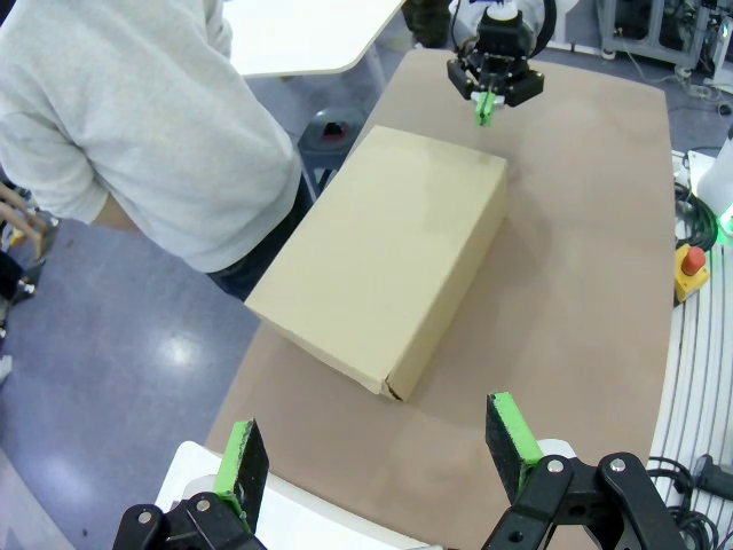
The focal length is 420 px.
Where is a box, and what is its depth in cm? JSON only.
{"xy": [364, 287], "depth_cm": 48.7}
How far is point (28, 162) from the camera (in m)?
0.398
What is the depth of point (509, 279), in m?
0.576
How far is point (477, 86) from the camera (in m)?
0.477
